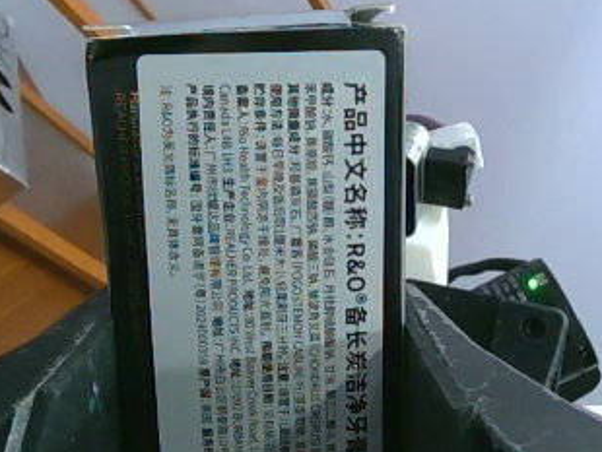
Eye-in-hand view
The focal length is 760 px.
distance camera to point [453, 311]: 270 mm
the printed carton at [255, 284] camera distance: 114 mm
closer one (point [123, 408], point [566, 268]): Point [123, 408]
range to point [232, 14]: 775 mm
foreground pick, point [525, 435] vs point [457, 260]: Point [525, 435]
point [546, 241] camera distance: 783 mm
